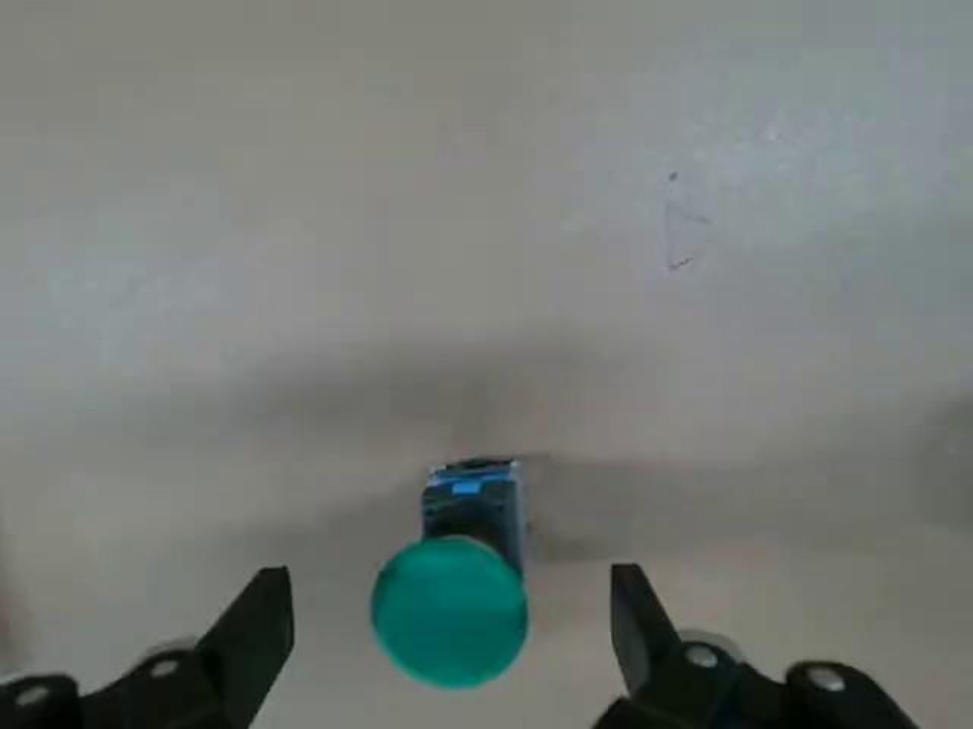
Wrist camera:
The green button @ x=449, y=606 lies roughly 1.7 cm from the fingertips.
